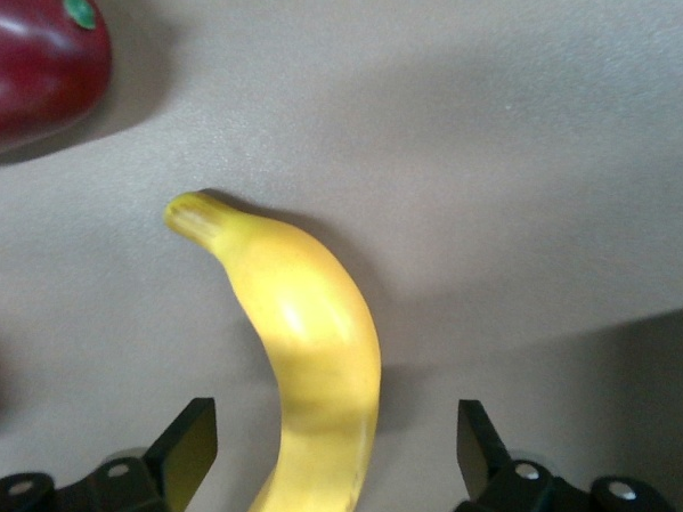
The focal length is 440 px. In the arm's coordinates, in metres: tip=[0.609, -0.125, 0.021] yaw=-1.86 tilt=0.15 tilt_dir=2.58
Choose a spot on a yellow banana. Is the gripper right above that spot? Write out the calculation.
Yellow banana: at (315, 357)
Going straight down, the gripper lands at: (336, 426)
Error right in the picture ≈ -0.005 m
Error up in the picture ≈ 0.033 m
Picture right, in the arm's axes = (cos(yaw), sin(yaw)) = (cos(-1.86), sin(-1.86)) = (-0.285, -0.958)
Picture up, in the arm's axes = (-sin(yaw), cos(yaw)) = (0.958, -0.285)
Move = error right × picture right + error up × picture up = -0.005 × (-0.285, -0.958) + 0.033 × (0.958, -0.285) = (0.033, -0.005) m
Goal = tip + move = (0.609, -0.125) + (0.033, -0.005) = (0.642, -0.130) m
Distance to move = √(0.033² + (-0.005)²) = 0.033 m
Lined up (within 0.02 m)? 0.033 ≥ 0.02, so no
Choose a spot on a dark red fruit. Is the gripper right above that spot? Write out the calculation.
Dark red fruit: at (42, 61)
Going straight down, the gripper lands at: (336, 426)
Error right in the picture ≈ -0.073 m
Error up in the picture ≈ 0.124 m
Picture right, in the arm's axes = (cos(yaw), sin(yaw)) = (cos(-1.86), sin(-1.86)) = (-0.285, -0.958)
Picture up, in the arm's axes = (-sin(yaw), cos(yaw)) = (0.958, -0.285)
Move = error right × picture right + error up × picture up = -0.073 × (-0.285, -0.958) + 0.124 × (0.958, -0.285) = (0.140, 0.035) m
Goal = tip + move = (0.609, -0.125) + (0.140, 0.035) = (0.749, -0.090) m
Distance to move = √(0.140² + 0.035²) = 0.144 m
Lined up (within 0.02 m)? 0.144 ≥ 0.02, so no
